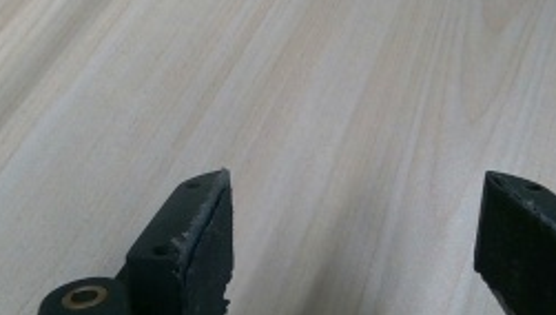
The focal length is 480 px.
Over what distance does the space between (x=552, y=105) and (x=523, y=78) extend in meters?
0.01

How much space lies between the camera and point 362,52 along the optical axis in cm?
16.6

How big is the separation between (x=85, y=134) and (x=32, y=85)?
23mm

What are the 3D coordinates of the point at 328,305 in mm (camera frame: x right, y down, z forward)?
(14, 40, 128)

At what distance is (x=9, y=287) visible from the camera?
12.3cm

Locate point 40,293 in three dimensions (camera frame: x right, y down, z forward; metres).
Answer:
(-0.059, 0.034, 0.123)

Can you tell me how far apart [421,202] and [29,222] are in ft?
0.36

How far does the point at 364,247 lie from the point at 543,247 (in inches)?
2.85

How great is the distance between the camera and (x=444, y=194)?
0.14m

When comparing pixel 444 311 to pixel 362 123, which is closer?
pixel 444 311

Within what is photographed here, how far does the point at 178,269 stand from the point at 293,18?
0.387 ft

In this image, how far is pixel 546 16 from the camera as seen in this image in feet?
0.60

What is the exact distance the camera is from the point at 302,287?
0.13 meters

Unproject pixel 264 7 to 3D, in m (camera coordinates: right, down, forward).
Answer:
(-0.004, -0.052, 0.169)

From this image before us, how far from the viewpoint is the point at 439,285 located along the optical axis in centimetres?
13.3

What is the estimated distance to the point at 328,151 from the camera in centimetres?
14.8

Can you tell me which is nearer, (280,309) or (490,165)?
(280,309)

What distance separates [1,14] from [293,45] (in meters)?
0.09

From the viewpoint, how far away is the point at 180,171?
140 mm

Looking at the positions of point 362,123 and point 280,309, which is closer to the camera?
point 280,309

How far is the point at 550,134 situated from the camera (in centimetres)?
15.9
